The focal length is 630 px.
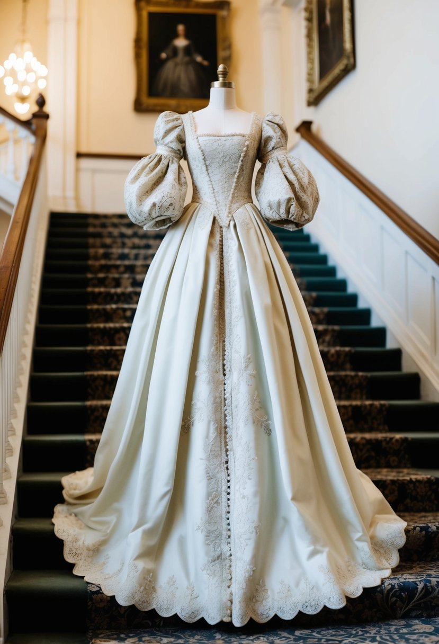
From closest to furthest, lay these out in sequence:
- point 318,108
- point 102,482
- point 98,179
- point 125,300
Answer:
1. point 102,482
2. point 125,300
3. point 318,108
4. point 98,179

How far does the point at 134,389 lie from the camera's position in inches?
87.8

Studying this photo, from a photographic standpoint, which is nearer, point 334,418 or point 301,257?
point 334,418

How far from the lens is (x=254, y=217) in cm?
228

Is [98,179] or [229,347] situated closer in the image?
[229,347]

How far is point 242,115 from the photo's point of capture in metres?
2.35

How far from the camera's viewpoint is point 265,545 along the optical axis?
1.95m

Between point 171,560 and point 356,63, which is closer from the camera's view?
point 171,560

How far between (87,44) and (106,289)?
3758 mm

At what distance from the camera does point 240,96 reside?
6.90m

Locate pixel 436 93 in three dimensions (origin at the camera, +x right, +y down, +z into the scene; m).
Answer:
(1.19, -1.25, 3.46)

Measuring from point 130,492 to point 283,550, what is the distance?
593mm

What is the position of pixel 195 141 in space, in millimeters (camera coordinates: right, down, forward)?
(-86, -650, 2268)

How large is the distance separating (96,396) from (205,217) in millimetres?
1446

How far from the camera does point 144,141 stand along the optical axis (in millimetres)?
6770

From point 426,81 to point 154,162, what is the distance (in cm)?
209

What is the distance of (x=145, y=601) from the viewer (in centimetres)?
192

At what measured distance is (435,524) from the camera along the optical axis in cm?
241

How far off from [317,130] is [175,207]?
12.5ft

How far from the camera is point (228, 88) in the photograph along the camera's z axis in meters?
2.36

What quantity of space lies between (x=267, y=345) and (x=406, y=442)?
1327mm

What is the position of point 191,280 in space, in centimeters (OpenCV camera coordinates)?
(-9, -14, 212)

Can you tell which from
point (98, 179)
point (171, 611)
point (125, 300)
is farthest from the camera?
point (98, 179)
